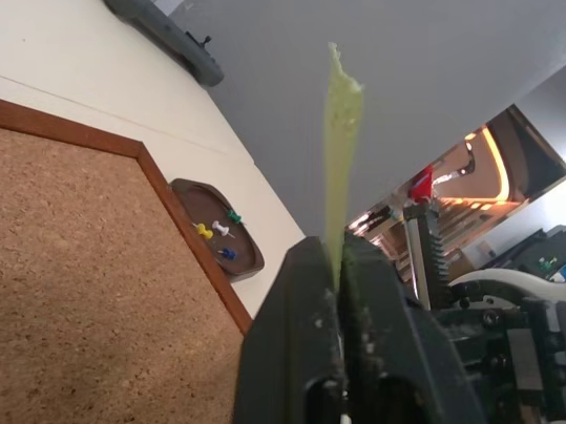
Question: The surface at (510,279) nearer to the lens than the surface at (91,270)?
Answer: Yes.

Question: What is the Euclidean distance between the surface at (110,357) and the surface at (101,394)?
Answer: Measured in 3D, the distance from the surface at (110,357) to the surface at (101,394) is 1.7 cm.

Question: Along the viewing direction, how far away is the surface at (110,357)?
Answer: The distance between the lens and the surface at (110,357) is 16.4 cm.

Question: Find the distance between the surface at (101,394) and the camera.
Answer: The camera is separated from the surface at (101,394) by 15.0 cm.

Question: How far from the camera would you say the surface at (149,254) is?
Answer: The camera is separated from the surface at (149,254) by 23.1 cm.

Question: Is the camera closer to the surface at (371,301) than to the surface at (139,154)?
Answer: Yes.

